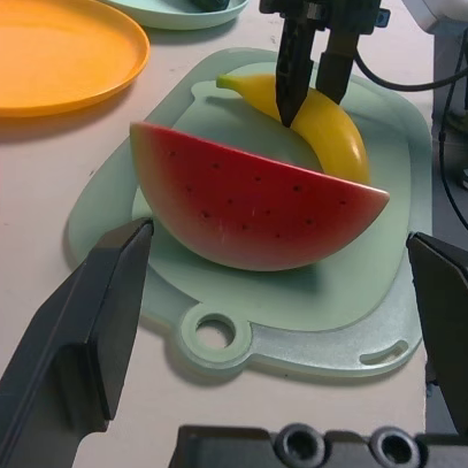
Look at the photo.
Panning which way, right or left, would be sensible if you want the banana centred in the shot?
right
Which side of the watermelon wedge is the midpoint between the banana and the watermelon wedge, right or left?
right
At a constant speed, which of the watermelon wedge or the banana would the camera reach later if heading straight for it?
the banana
